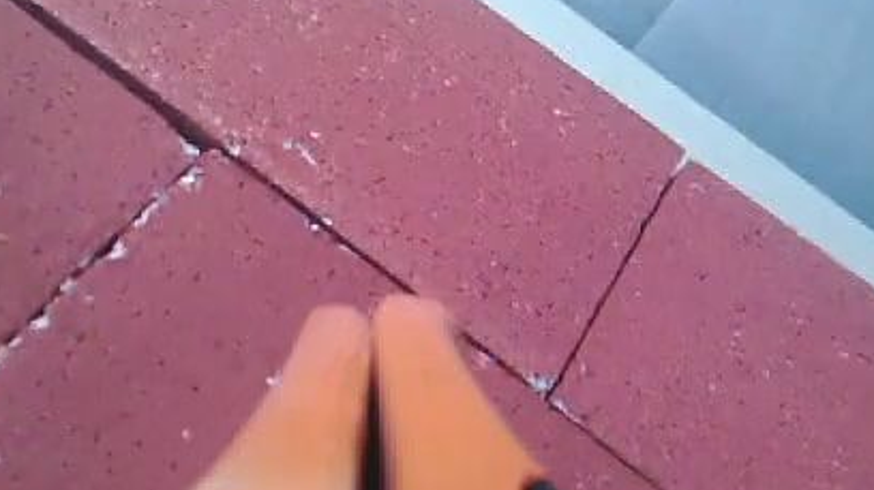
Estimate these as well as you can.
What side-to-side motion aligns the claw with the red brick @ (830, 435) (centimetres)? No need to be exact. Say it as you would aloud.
fourteen centimetres to the right
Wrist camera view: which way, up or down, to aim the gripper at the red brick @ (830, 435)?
down
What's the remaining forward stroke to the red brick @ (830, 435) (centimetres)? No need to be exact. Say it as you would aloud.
seventeen centimetres
